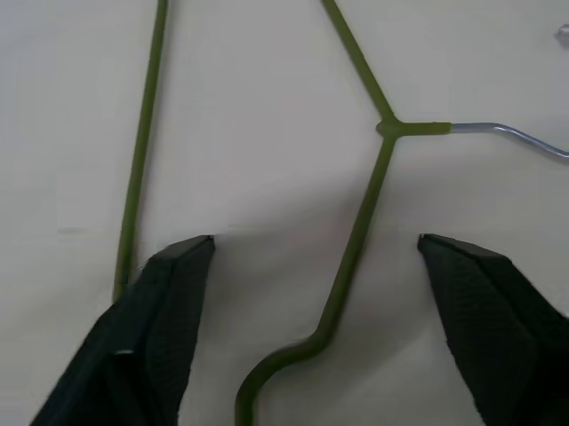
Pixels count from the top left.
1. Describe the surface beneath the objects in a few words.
A plain, pale whitish surface
2. Please compute the straight-line distance between point (323, 347) and the spot near (525, 140). (Unit: centimeters)
9.3
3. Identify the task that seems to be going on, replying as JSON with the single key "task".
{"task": "handling a coated wire item, possibly a hanger"}
4. Distance of point (170, 281) from the lens? (Unit: centimeters)
7.0
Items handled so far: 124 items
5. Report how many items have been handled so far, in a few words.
124 items
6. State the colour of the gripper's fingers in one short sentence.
The gripper's fingers are black.
